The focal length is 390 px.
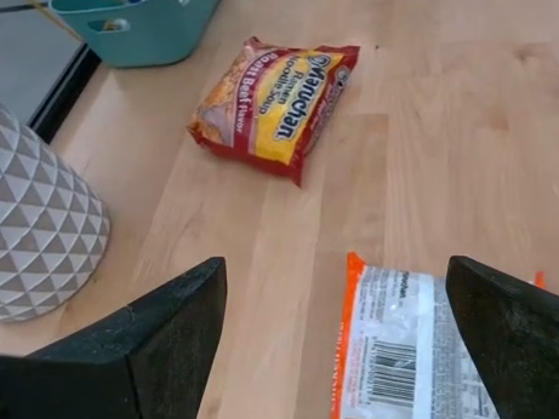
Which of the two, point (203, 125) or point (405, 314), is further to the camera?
point (203, 125)

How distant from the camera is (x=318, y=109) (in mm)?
317

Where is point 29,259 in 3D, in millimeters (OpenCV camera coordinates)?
(-162, 33, 265)

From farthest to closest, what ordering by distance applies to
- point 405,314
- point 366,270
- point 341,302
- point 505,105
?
point 505,105 → point 341,302 → point 366,270 → point 405,314

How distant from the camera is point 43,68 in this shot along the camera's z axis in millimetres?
2256

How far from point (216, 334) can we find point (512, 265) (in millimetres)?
212

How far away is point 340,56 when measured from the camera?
1.103ft

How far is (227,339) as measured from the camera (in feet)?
0.85

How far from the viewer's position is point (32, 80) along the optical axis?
7.249ft

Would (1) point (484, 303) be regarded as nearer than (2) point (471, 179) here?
Yes

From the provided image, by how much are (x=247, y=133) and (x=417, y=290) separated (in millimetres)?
174

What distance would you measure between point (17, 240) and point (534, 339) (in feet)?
0.92

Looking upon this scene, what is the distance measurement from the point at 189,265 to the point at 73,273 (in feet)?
0.28

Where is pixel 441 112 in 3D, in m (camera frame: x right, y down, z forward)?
(0.134, -0.081, 0.316)

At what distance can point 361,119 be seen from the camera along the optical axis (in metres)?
0.33

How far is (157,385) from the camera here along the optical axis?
0.07 meters

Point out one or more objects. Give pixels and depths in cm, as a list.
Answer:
- orange-silver packet [411,355]: 19.4 cm

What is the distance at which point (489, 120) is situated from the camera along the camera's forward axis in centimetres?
29.9
